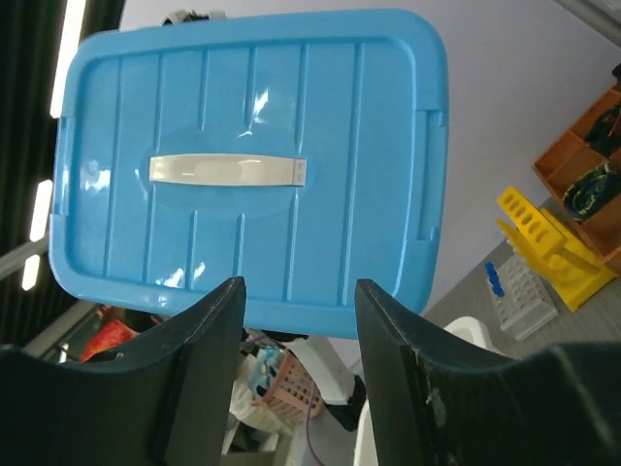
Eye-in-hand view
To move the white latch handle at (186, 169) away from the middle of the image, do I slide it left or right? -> Left.
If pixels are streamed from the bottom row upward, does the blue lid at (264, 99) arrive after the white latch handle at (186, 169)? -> Yes.
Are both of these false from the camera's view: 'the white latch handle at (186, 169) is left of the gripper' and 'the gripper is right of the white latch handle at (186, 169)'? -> No.
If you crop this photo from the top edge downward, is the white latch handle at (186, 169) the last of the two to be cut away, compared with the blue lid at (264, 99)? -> Yes.
